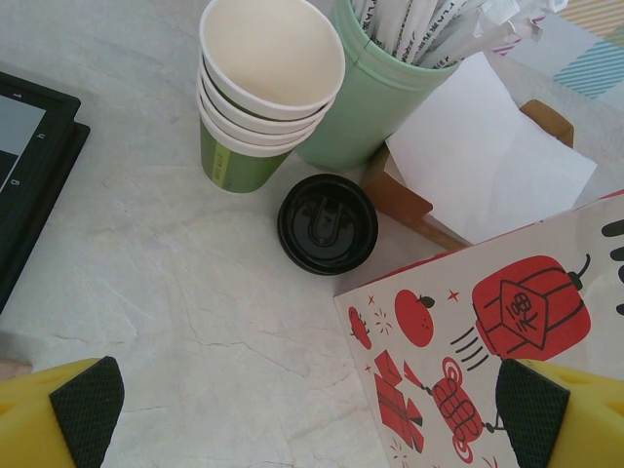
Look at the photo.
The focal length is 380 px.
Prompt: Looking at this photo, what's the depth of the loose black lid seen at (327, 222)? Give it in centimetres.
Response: Somewhere near 35.5cm.

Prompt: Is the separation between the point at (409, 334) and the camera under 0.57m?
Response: yes

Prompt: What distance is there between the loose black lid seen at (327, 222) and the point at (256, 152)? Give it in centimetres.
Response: Just about 11.9cm.

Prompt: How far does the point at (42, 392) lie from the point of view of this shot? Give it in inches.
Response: Maybe 2.9in.

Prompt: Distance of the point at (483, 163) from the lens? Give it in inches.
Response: Its depth is about 16.2in.

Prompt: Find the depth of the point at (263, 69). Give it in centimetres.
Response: The camera is 28.3cm from the point at (263, 69).

